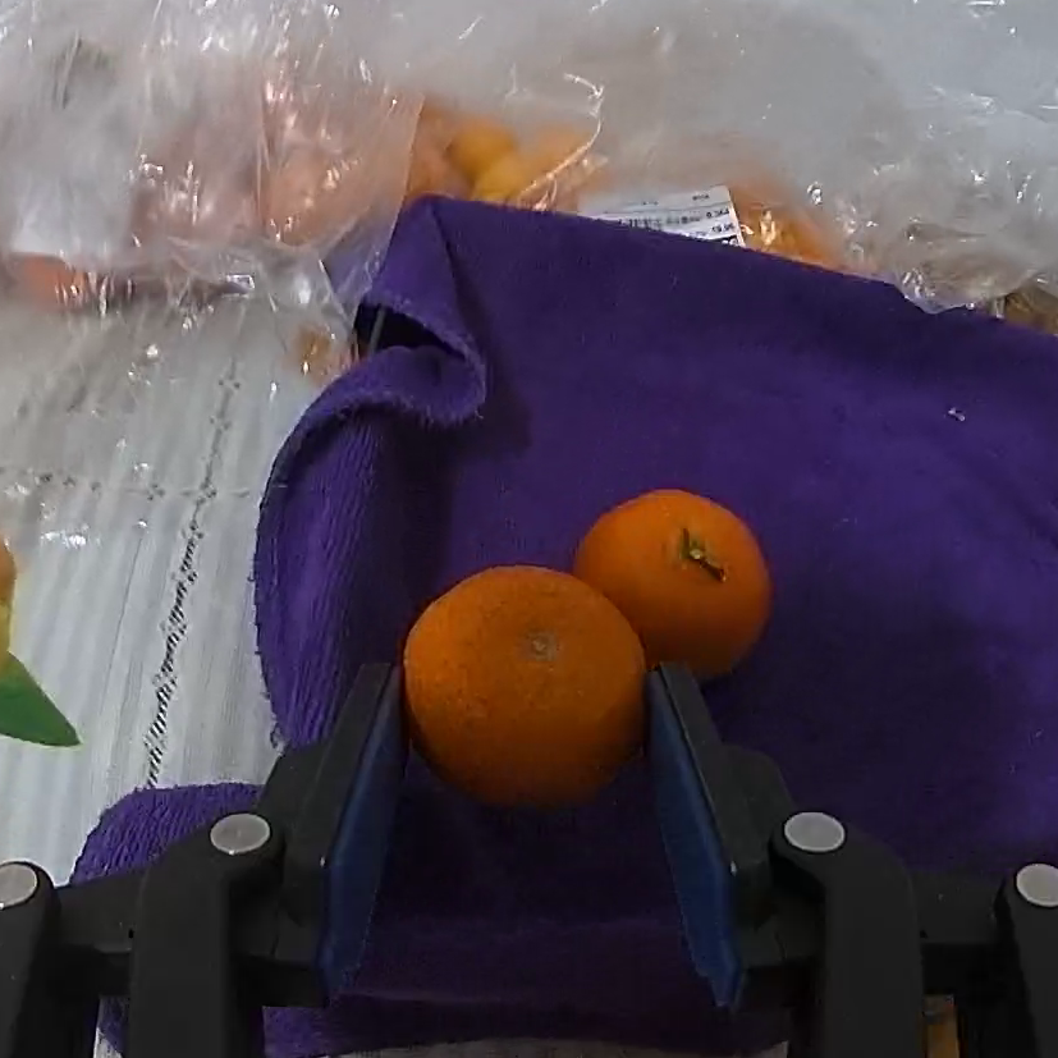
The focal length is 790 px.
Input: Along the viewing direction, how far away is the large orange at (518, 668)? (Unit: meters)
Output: 0.109 m
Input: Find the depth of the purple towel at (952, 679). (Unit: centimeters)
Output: 18.2 cm
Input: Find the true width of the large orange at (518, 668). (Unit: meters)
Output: 0.035 m
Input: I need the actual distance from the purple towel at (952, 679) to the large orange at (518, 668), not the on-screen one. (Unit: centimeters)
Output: 13.8 cm
